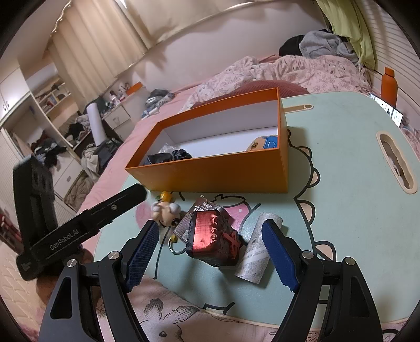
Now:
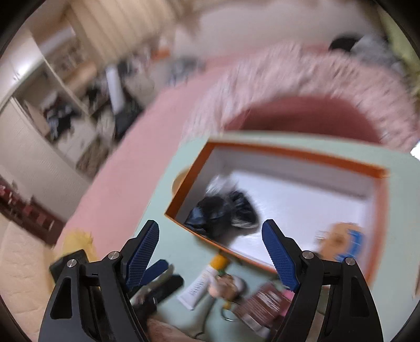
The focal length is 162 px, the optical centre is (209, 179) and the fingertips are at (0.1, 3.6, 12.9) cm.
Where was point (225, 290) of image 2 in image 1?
[160, 210]
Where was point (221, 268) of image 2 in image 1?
[165, 201]
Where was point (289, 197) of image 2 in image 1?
[219, 143]
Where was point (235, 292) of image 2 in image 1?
[169, 211]
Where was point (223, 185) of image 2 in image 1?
[170, 148]
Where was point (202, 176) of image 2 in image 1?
[155, 145]
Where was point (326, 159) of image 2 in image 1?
[240, 100]
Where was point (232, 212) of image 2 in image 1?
[173, 158]
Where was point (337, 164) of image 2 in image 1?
[248, 101]
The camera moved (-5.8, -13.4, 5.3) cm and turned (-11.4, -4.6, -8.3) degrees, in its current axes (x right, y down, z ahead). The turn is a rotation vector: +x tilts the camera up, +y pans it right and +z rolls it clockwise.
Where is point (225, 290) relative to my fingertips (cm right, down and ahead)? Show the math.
Match in image 1: (160, 210)
Lens distortion: too large to triangulate
Estimated depth ≈ 15.1 cm
Right of the camera ≈ 1.8 cm
Down from the camera ≈ 12.6 cm
Offset = (right, down, depth) - fingertips = (1.8, 12.6, 15.1) - (0.1, 3.6, 12.9) = (1.7, 9.0, 2.2) cm
Would the fingertips close on that exact spot? no
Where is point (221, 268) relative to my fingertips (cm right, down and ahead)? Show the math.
Match in image 1: (165, 201)
Lens distortion: too large to triangulate
Estimated depth ≈ 18.1 cm
Right of the camera ≈ 1.5 cm
Down from the camera ≈ 11.2 cm
Offset = (right, down, depth) - fingertips = (1.5, 11.2, 18.1) - (0.1, 3.6, 12.9) = (1.4, 7.6, 5.2) cm
Would the fingertips close on that exact spot? no
